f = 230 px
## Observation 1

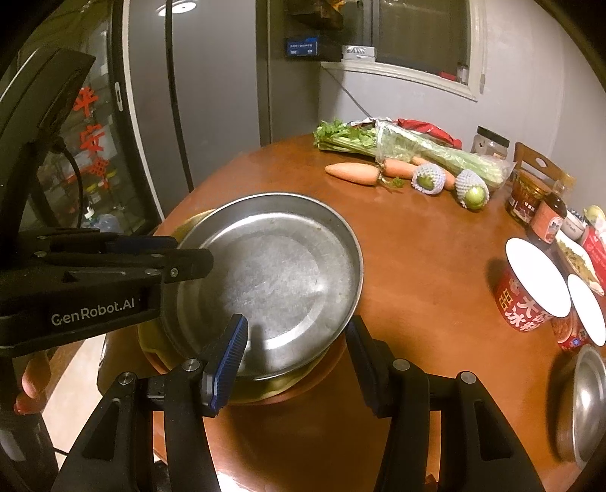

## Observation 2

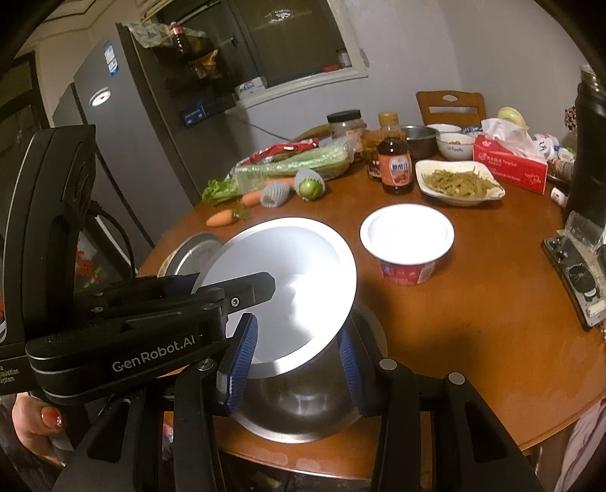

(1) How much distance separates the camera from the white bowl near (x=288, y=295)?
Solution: Measured from the camera, the white bowl near (x=288, y=295) is 17.4 centimeters away.
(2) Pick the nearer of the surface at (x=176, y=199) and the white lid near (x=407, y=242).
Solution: Checking the surface at (x=176, y=199) against the white lid near (x=407, y=242), the one with less depth is the white lid near (x=407, y=242).
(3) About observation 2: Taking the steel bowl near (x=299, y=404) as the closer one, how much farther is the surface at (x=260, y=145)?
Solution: Along the depth axis, the surface at (x=260, y=145) lies beyond the steel bowl near (x=299, y=404) by 121.1 centimeters.
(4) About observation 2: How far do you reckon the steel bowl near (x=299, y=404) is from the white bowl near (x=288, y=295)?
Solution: The estimated distance from the white bowl near (x=288, y=295) to the steel bowl near (x=299, y=404) is 10.6 centimeters.
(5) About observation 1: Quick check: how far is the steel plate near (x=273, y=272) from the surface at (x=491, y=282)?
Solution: The distance from the steel plate near (x=273, y=272) to the surface at (x=491, y=282) is 24.5 centimeters.
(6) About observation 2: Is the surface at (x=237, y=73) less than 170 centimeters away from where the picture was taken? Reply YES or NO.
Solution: YES.
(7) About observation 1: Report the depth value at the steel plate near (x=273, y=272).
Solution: Relative to the camera, the steel plate near (x=273, y=272) sits at a depth of 15.7 centimeters.
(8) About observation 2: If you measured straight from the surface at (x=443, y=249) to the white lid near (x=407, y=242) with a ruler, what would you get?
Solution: Between the surface at (x=443, y=249) and the white lid near (x=407, y=242), the distance is 6.8 centimeters.
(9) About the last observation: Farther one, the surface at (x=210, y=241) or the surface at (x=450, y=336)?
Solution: Out of the surface at (x=210, y=241) and the surface at (x=450, y=336), the one further from the camera is the surface at (x=210, y=241).
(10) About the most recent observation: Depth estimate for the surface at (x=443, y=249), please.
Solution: Along the camera's viewing axis, the surface at (x=443, y=249) is 20.2 centimeters out.
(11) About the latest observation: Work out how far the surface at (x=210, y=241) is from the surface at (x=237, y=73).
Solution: Taking depth into account, the surface at (x=210, y=241) and the surface at (x=237, y=73) are 143.0 centimeters apart.
